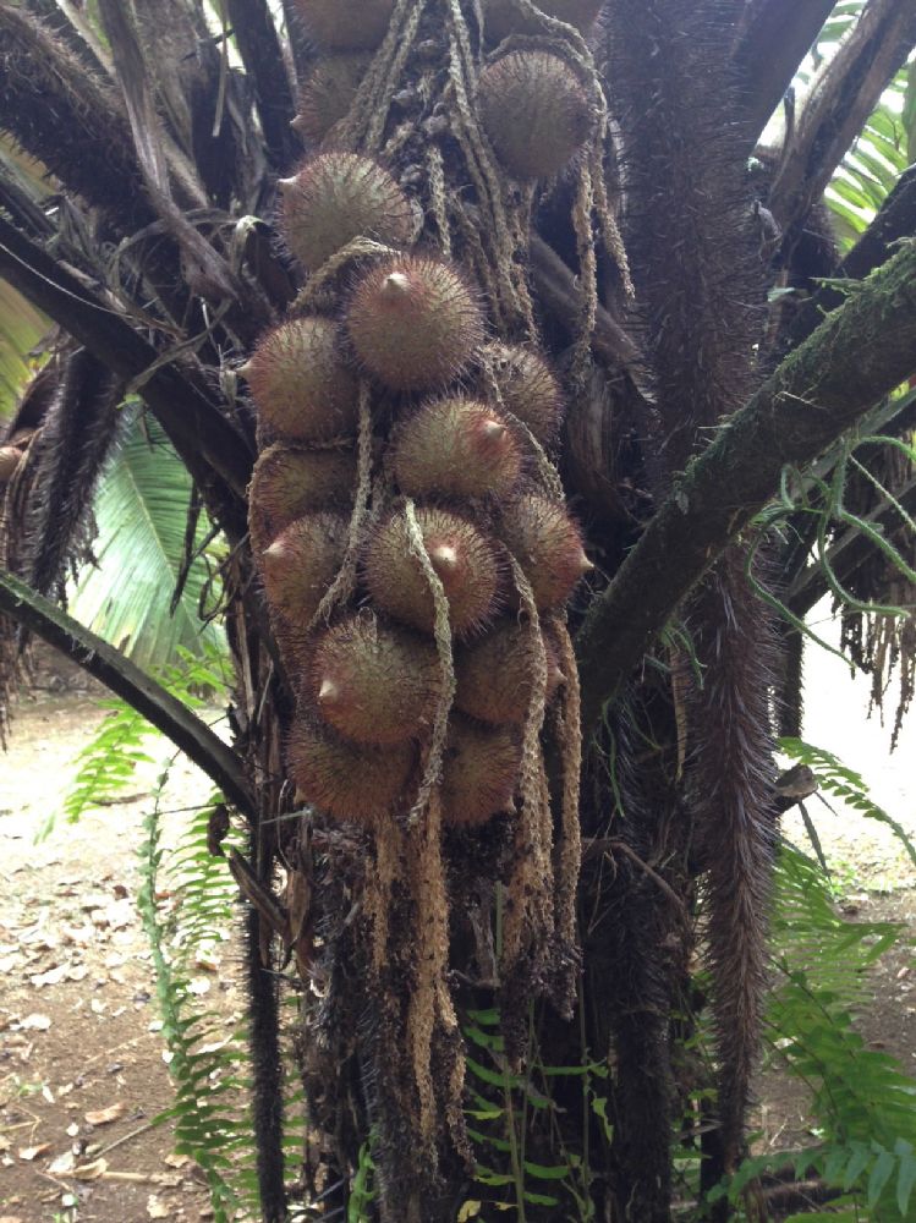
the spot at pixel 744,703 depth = 73 centimeters
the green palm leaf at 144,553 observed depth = 235 centimeters
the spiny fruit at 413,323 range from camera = 62 centimeters
